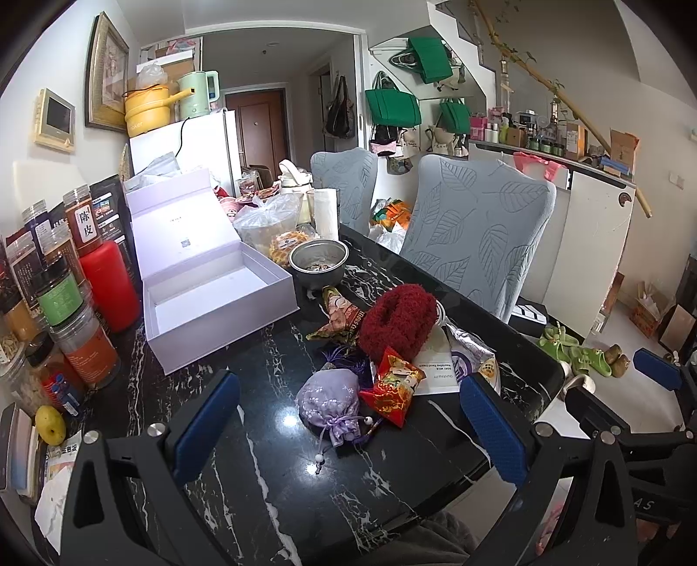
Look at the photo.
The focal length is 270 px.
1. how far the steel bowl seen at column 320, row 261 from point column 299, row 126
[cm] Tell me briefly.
roughly 356.6 centimeters
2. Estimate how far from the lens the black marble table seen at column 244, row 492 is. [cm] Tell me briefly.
Roughly 17.1 centimeters.
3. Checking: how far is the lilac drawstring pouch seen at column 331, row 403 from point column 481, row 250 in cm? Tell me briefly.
Best guess: 55.0 centimeters.
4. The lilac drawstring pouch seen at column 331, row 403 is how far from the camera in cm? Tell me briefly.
21.7 centimeters or so.
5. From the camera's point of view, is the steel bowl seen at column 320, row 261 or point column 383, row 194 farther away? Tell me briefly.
Point column 383, row 194 is more distant.
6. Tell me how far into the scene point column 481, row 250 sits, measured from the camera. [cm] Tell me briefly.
Somewhere near 59.5 centimeters.
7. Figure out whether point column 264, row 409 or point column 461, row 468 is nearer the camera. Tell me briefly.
Point column 461, row 468 is closest.
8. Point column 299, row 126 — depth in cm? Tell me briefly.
That's 315.8 centimeters.
